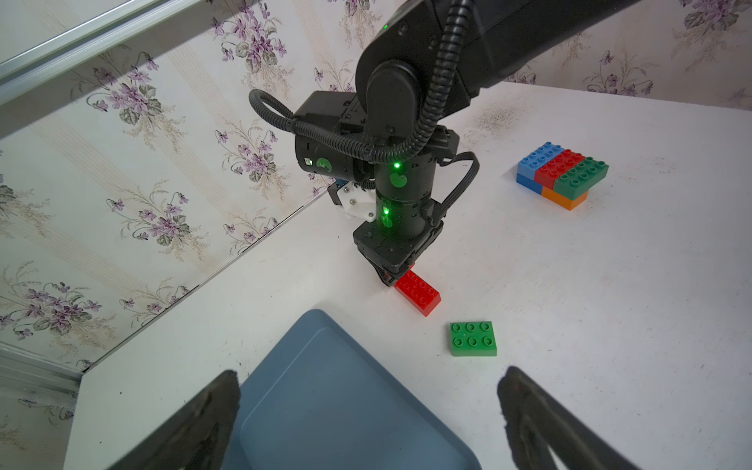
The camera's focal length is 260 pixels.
L/R offset from the fingertips to the blue-grey tray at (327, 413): 5.4 cm to the left.
the blue-grey tray along-axis offset from the jaw tips: 13.2 cm.
closer to TCP (the green brick at (474, 341)/the joined block at (568, 159)): The green brick.
